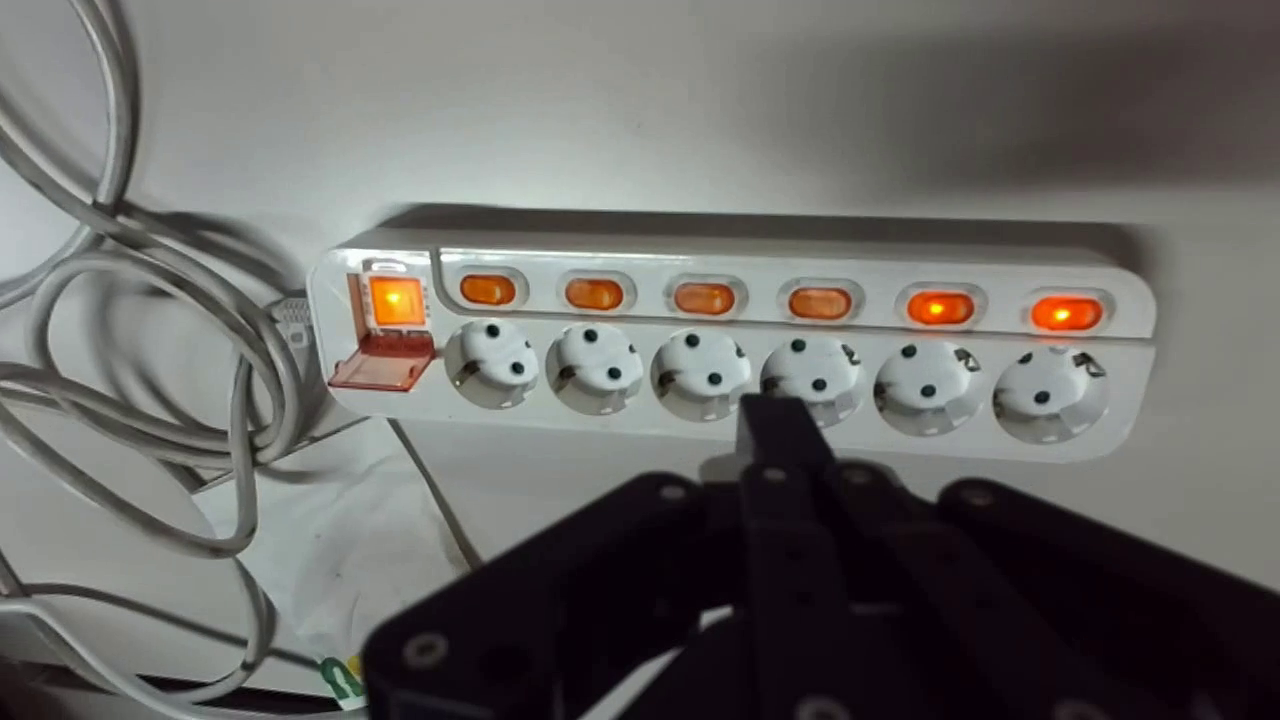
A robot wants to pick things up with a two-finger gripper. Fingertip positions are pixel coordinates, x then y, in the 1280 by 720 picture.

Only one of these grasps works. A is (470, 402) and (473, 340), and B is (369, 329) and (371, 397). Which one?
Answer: B

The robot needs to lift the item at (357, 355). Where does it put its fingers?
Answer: [[388, 335], [396, 397]]

